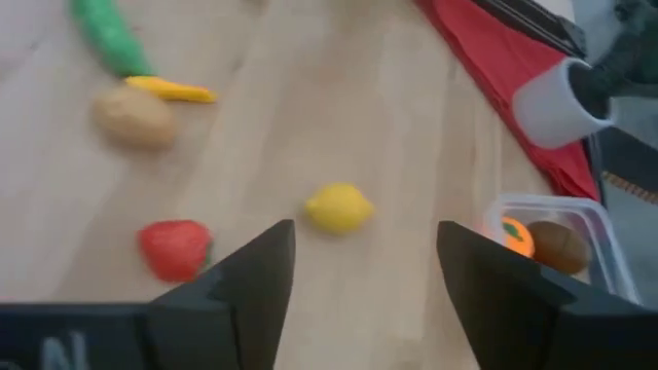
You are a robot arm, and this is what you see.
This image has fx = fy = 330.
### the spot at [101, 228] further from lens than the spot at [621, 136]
No.

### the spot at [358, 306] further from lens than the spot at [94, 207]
Yes.

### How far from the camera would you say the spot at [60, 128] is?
The depth is 242 millimetres.

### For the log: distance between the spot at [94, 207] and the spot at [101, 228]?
roughly 17 millimetres

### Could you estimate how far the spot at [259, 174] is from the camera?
I'd estimate 292 millimetres.

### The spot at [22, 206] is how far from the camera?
Depth: 220 millimetres.

